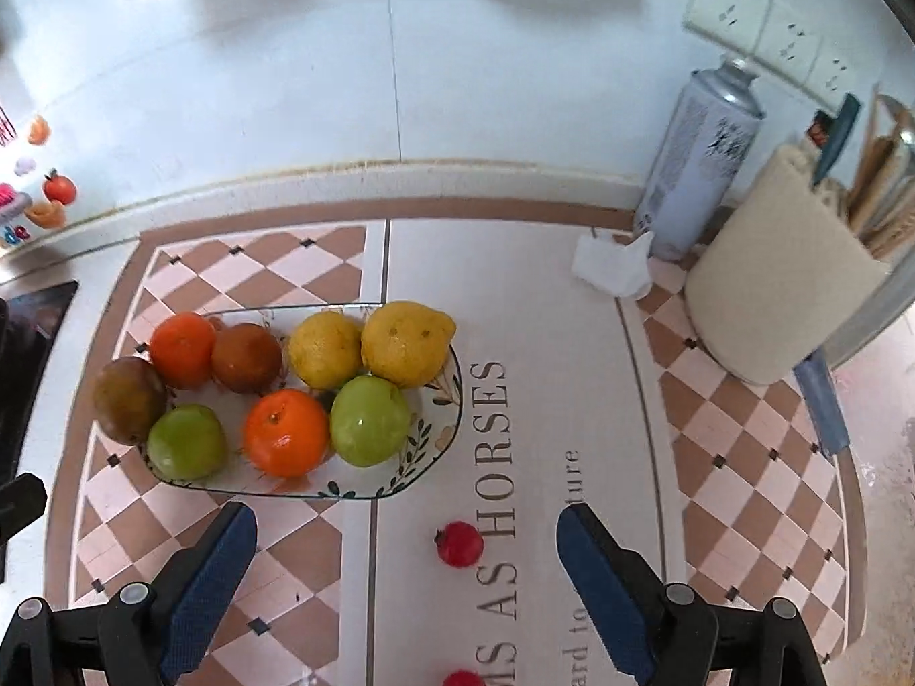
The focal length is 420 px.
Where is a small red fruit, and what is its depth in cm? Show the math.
Position in the image: (458, 542)
Endpoints: (443, 561), (476, 528)
Apparent span = sqrt((476 - 443)^2 + (561 - 528)^2) = 47 px
Physical span: about 3.1 cm
Distance = focal length * physical span / apparent span = 420 * 3.1 / 47 = 27.7 cm
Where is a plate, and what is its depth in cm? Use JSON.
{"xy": [435, 402], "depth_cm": 30.8}
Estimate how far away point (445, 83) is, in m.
0.303
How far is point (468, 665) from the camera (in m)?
0.242
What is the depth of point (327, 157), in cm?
38.6
